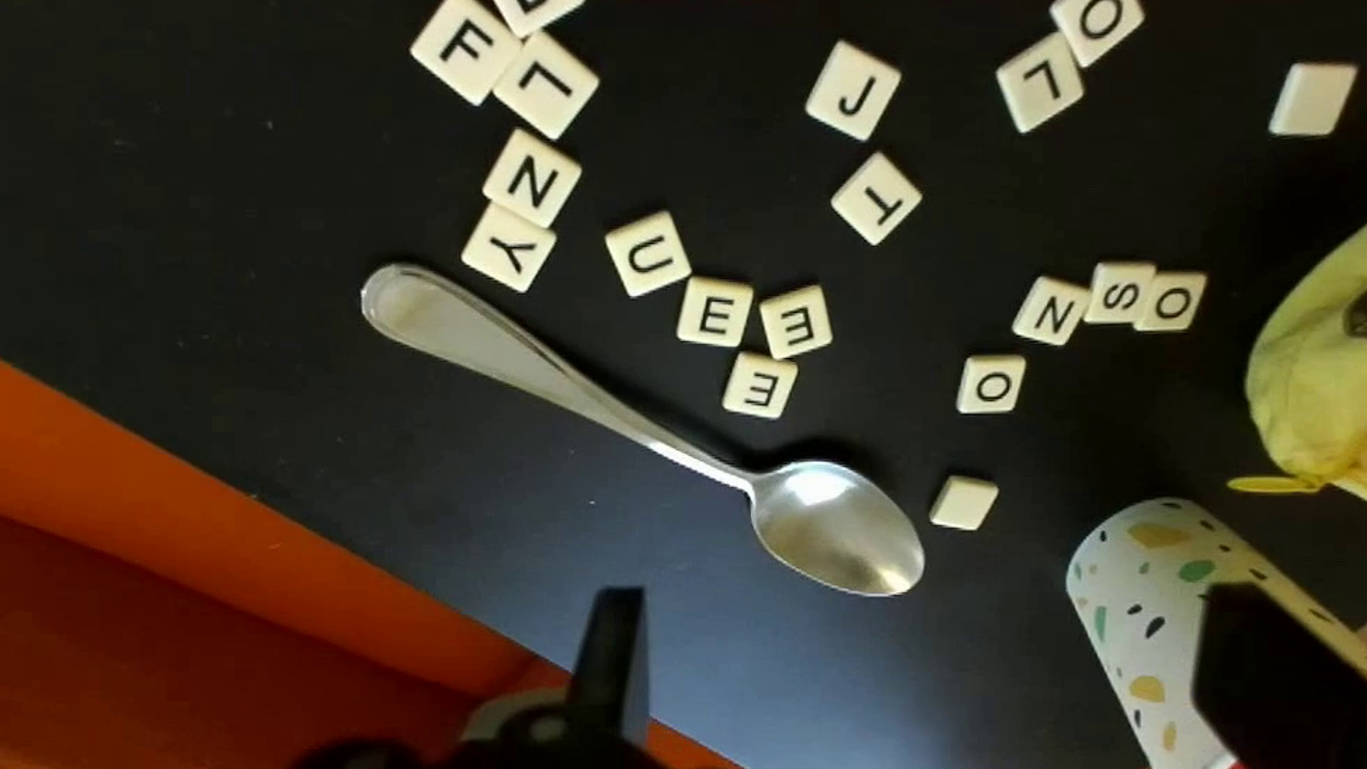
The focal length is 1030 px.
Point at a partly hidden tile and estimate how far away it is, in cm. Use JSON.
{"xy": [856, 83], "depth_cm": 26.7}
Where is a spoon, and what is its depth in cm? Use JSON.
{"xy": [831, 525], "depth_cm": 35.3}
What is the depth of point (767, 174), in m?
0.279
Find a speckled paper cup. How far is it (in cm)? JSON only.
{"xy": [1161, 549], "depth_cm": 35.3}
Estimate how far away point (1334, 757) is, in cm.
12.7
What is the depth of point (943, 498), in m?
0.356
